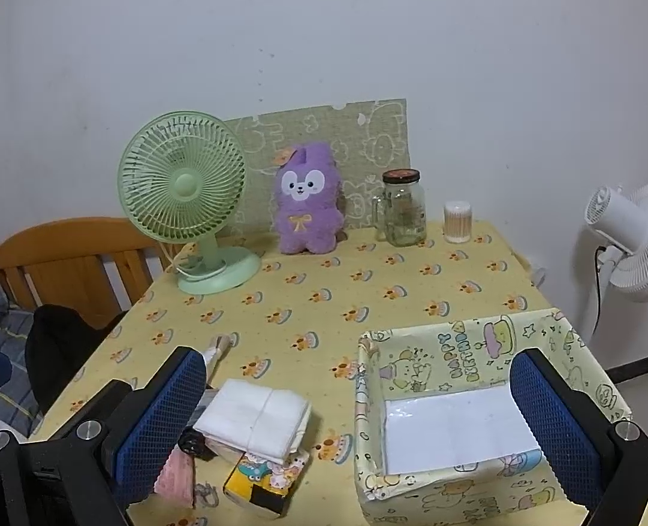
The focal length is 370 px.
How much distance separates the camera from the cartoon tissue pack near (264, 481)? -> 271 millimetres
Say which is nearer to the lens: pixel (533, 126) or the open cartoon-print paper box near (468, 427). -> The open cartoon-print paper box near (468, 427)
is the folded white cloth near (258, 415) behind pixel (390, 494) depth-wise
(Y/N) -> Y
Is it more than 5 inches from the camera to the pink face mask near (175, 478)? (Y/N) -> Y
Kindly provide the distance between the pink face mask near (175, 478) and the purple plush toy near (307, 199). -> 545 millimetres
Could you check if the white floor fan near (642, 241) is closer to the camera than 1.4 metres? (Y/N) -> Y
